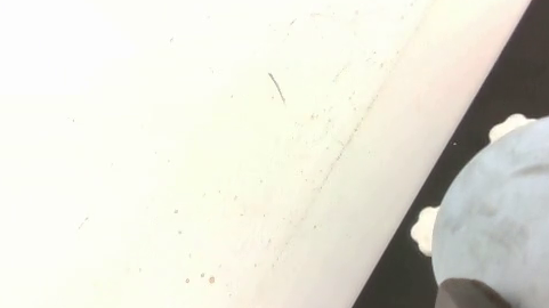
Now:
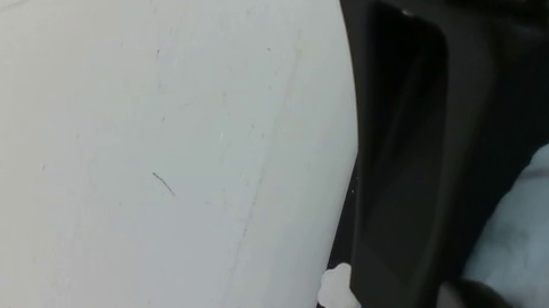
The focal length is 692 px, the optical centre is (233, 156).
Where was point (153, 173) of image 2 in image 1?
[268, 73]
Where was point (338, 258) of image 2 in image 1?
[422, 203]
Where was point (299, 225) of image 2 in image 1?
[393, 161]
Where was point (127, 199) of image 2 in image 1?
[238, 91]
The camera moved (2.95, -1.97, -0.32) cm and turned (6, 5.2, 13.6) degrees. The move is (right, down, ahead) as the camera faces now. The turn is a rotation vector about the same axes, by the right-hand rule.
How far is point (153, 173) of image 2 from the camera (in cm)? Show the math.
Match in image 1: (268, 73)
Lens distortion: small
Without the rotation = (268, 73) rotated by (-6, -5.2, -13.6) degrees = (194, 147)
Shift in x = 194 - 153 = 41 px
Pixels from centre = 194 - 233 = -39 px
Depth = (focal length · move right - pixels from centre · move ahead) / shift = (692 · 2.95 - (-39) · (-0.32)) / 41 = (2041.4 - 12.48) / 41 = 2028.92 / 41 = 49.5 cm
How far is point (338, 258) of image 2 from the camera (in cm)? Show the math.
Match in image 1: (422, 203)
Lens distortion: small
Without the rotation = (422, 203) rotated by (-6, -5.2, -13.6) degrees = (372, 236)
Shift in x = 372 - 338 = 34 px
Pixels from centre = 372 - 233 = 139 px
Depth = (focal length · move right - pixels from centre · move ahead) / shift = (692 · 2.95 - 139 · (-0.32)) / 34 = (2041.4 - (-44.48)) / 34 = 2085.88 / 34 = 61.3 cm
